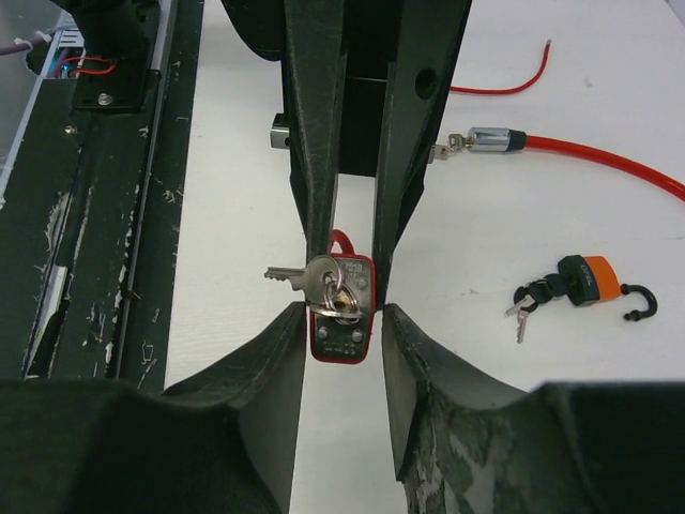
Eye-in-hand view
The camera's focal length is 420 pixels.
1. I need to know which of the spot at [27, 365] and the spot at [583, 331] is farther from the camera.
the spot at [583, 331]
2. Let me know the depth of the spot at [299, 276]. (in mm)
140 mm
3. Check: the spot at [231, 182] nearer than 1000 mm to camera?
yes
4. Next, the distance between the spot at [583, 331] and the spot at [299, 276]. (in mm)
331 mm
5. Tell me the distance between the camera and the spot at [355, 220]. (in mm)
409 mm
6. Please report the distance between the lens and the spot at [213, 289]. (in mm)
365 mm
